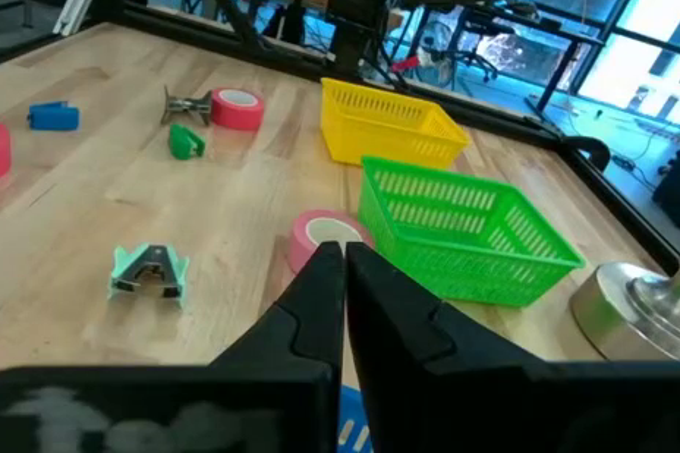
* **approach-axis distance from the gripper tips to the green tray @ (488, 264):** 7.5 inches.
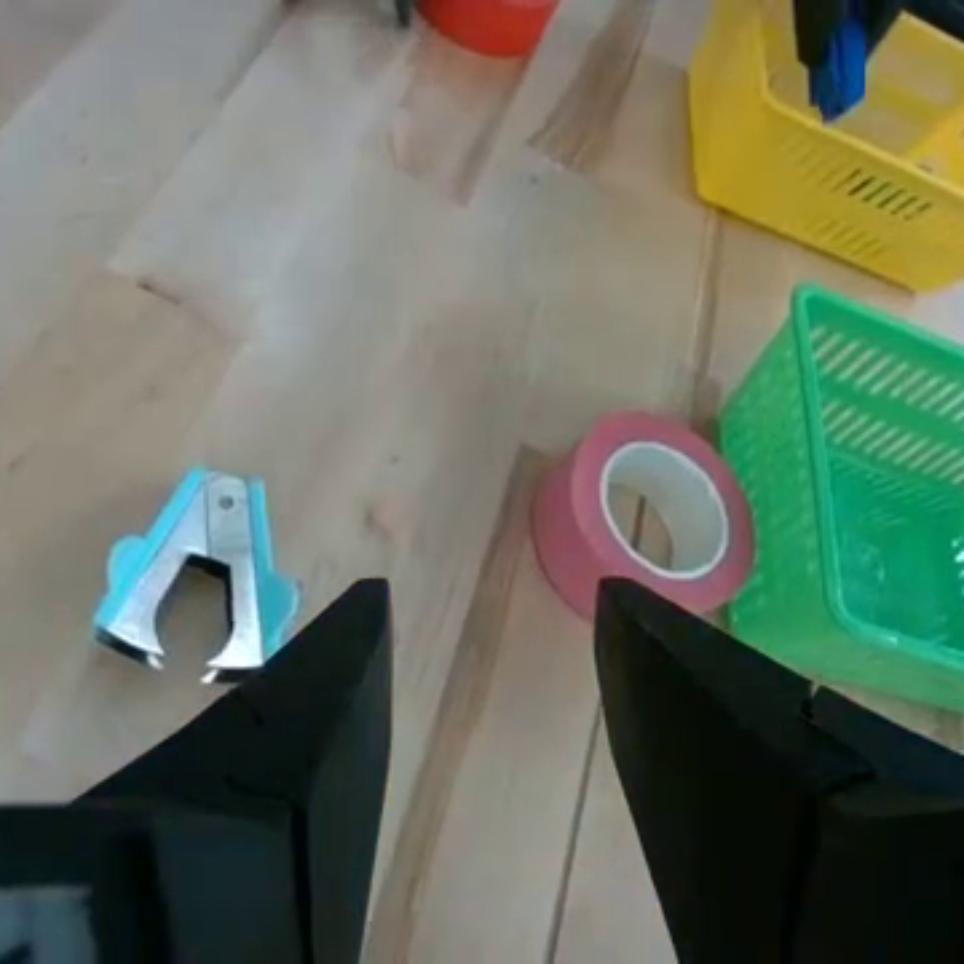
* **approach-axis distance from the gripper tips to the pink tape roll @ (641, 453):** 5.9 inches.
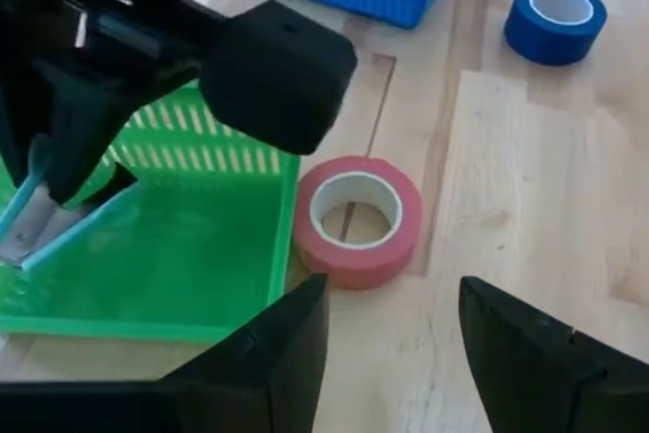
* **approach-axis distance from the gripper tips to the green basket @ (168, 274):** 3.4 inches.
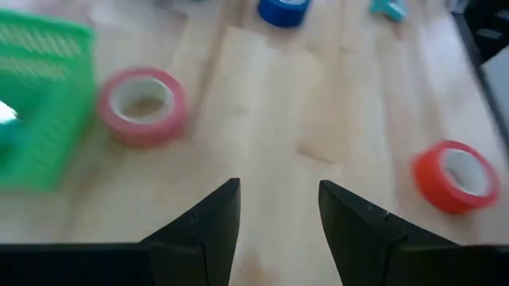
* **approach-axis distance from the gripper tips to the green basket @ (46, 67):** 4.2 inches.
